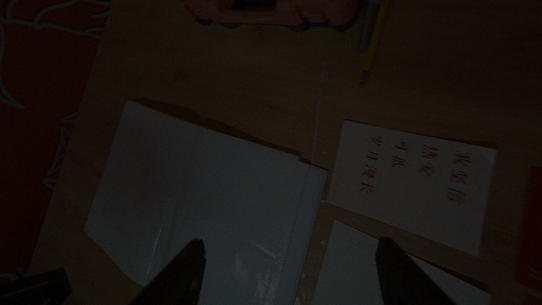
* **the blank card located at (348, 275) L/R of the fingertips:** Right
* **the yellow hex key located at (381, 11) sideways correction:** Right: 11 centimeters
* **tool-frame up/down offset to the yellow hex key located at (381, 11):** Up: 8 centimeters
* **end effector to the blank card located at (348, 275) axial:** 9 centimeters
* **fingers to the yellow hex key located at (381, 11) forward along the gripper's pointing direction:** 24 centimeters
